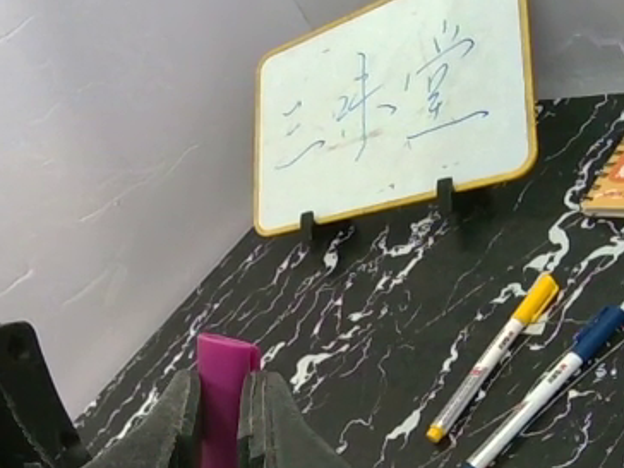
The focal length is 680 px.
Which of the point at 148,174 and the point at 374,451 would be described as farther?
the point at 148,174

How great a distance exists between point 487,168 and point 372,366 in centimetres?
18.9

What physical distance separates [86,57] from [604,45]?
0.50 m

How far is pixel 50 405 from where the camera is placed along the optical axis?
19.2 centimetres

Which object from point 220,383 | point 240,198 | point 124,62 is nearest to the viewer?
point 220,383

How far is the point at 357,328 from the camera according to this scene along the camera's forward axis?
0.55 metres

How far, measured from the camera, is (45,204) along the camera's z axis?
0.70 m

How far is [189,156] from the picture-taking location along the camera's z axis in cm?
78.6

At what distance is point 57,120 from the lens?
2.288 feet

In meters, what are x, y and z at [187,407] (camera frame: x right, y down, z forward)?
(-0.021, 0.029, 0.112)

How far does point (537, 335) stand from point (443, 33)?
30.7 centimetres

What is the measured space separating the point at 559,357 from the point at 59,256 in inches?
20.27

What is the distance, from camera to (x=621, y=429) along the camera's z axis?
1.199 feet

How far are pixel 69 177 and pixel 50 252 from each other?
0.08 metres

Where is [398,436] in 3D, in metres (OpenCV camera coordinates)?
(0.058, 0.135, 0.443)

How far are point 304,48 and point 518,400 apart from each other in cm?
45.6

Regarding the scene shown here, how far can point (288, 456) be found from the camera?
0.09 metres

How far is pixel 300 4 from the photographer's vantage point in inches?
33.32

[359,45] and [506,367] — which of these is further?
[359,45]

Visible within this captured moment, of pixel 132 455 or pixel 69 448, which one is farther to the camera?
pixel 69 448

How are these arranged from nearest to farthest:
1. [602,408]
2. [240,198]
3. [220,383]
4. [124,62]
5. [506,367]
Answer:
1. [220,383]
2. [602,408]
3. [506,367]
4. [124,62]
5. [240,198]

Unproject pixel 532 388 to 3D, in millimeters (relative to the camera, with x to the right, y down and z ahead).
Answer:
(136, 95, 417)

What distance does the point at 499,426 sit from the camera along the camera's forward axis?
0.41 m
